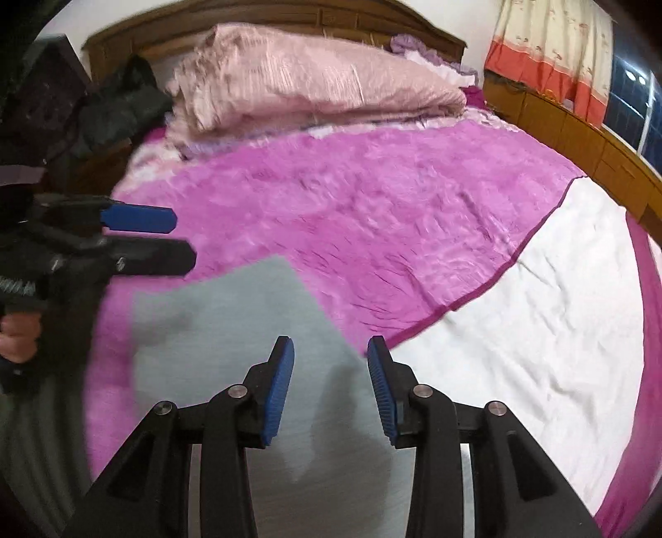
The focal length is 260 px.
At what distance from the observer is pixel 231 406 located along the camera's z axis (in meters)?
0.069

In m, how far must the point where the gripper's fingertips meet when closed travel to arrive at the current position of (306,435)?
0.055

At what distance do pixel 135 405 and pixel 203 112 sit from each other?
0.476 meters

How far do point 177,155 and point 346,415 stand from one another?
0.473 meters

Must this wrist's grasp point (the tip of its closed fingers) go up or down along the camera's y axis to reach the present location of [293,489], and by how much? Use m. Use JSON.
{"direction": "down", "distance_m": 0.079}

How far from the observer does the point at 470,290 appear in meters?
0.212

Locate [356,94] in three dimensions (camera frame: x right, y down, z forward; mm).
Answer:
(55, -406, 453)

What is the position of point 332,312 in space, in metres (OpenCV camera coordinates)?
(0.000, 0.025, 0.187)

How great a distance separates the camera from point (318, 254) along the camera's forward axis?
226mm

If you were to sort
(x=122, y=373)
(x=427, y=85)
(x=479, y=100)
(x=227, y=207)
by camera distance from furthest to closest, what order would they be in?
(x=479, y=100) > (x=427, y=85) > (x=227, y=207) > (x=122, y=373)

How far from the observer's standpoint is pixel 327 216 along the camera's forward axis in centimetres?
26.7

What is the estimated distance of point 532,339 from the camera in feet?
0.571

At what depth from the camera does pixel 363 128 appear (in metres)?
0.495

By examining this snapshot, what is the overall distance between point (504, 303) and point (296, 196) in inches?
9.88

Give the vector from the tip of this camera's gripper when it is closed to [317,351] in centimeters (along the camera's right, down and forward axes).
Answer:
(-1.0, 1.0, 3.0)

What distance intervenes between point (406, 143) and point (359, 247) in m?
0.345

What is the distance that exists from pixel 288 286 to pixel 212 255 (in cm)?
8.6

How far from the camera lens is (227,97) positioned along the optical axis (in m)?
0.348

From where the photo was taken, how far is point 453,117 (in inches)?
25.79

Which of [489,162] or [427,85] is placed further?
[427,85]

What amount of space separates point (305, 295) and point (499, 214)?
1.000 ft

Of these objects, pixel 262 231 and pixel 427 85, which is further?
pixel 427 85

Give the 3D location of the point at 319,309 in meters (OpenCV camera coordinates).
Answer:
(-0.008, 0.022, 0.179)

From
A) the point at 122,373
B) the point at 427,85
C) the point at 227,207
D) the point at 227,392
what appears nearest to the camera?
the point at 227,392

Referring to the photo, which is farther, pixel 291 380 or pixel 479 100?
pixel 479 100

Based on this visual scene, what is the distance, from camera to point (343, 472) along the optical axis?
0.110 m

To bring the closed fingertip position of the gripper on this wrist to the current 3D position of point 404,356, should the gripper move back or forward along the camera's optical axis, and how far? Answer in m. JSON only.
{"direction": "forward", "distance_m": 0.036}
